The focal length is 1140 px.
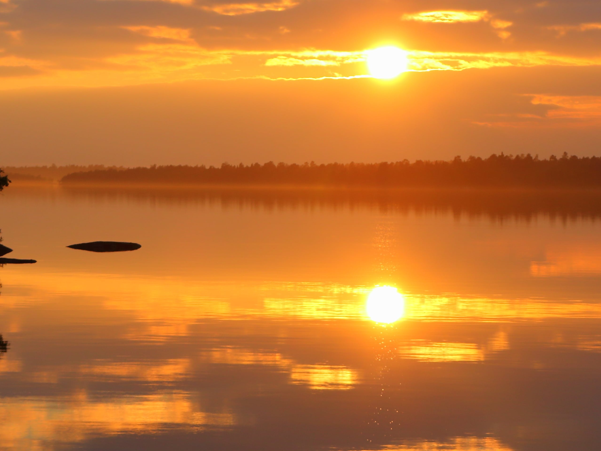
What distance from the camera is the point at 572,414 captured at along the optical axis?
1264 inches

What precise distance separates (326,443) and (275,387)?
8.08 m

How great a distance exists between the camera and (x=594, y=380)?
37613mm

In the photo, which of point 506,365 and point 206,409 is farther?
point 506,365

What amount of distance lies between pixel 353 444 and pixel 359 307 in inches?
1291

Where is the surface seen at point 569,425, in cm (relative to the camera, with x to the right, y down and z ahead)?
(724, 539, 3051)

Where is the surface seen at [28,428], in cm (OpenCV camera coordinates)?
(-724, 540, 3033)

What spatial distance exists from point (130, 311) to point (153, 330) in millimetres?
8605

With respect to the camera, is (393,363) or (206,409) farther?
(393,363)

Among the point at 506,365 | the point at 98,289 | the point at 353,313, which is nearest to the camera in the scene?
the point at 506,365

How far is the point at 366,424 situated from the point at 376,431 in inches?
35.2

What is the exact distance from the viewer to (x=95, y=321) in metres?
55.0

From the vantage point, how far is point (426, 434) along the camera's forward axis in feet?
96.3

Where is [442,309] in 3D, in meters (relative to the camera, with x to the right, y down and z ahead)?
(7.50, 4.46, 59.93)

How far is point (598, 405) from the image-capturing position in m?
33.4

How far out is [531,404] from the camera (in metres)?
33.4

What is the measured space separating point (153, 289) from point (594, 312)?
90.3 ft

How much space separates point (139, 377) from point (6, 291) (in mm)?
37438

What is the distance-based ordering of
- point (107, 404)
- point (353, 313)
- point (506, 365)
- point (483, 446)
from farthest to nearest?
point (353, 313) → point (506, 365) → point (107, 404) → point (483, 446)

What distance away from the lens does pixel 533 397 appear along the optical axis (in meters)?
34.6

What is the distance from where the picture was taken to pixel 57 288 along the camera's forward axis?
74136 millimetres

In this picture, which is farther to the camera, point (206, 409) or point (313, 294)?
point (313, 294)

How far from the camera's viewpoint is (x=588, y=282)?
75.0 metres
